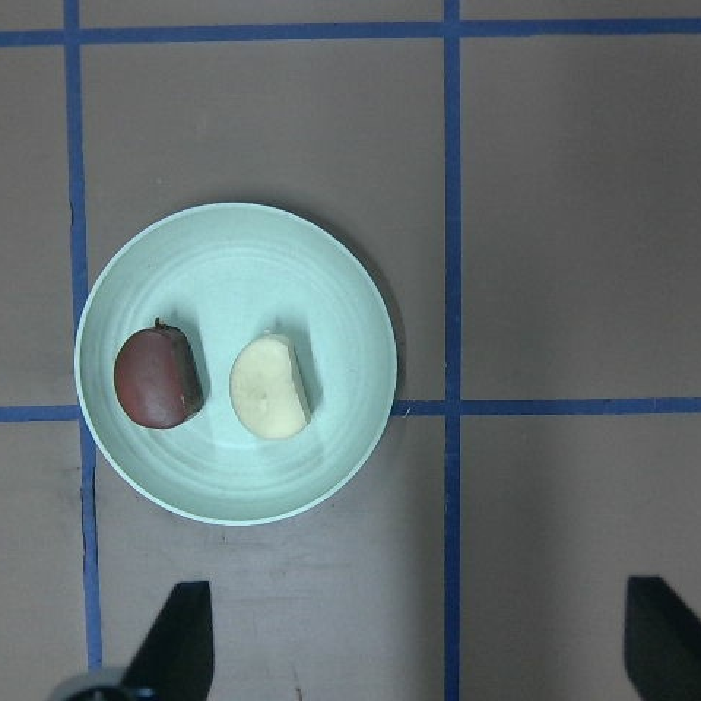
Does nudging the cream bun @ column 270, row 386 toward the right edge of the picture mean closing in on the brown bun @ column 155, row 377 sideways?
no
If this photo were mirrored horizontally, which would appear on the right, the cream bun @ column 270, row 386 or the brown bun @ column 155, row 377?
the brown bun
